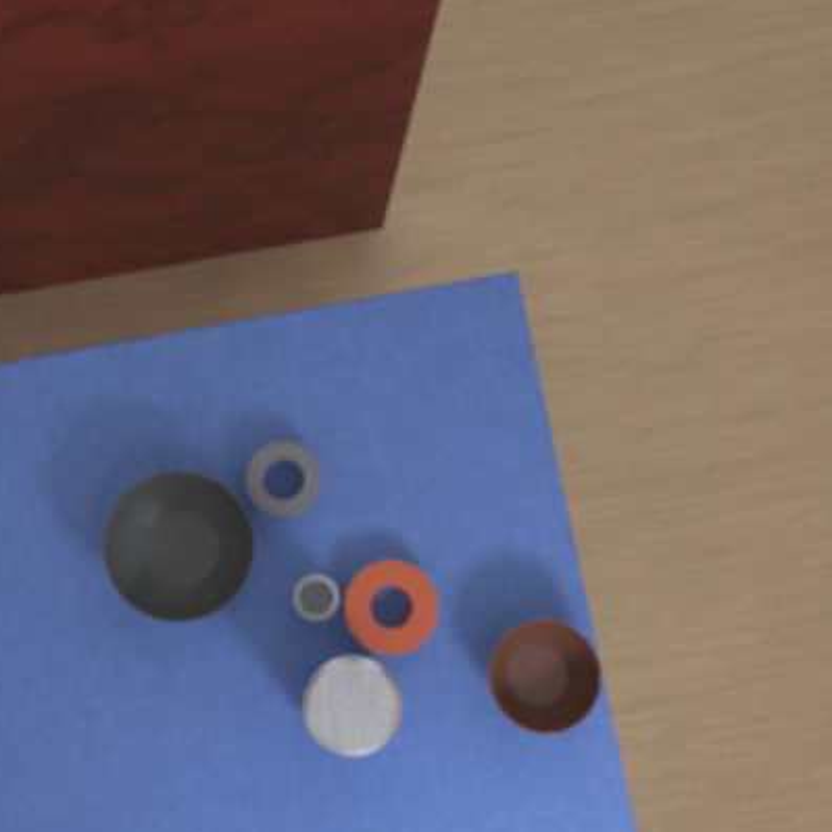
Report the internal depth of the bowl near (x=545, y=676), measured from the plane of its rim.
33 mm.
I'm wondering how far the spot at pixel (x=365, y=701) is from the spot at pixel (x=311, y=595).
143 mm.
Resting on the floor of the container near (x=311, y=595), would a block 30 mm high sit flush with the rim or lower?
Nope.
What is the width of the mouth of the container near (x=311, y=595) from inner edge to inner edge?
25 mm.
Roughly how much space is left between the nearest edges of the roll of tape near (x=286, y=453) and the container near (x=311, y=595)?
47 mm.
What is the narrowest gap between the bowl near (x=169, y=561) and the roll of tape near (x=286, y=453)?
15 mm.
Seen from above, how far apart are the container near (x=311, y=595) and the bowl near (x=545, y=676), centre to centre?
175 mm.
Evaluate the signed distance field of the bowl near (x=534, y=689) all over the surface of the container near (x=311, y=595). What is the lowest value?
118 mm.
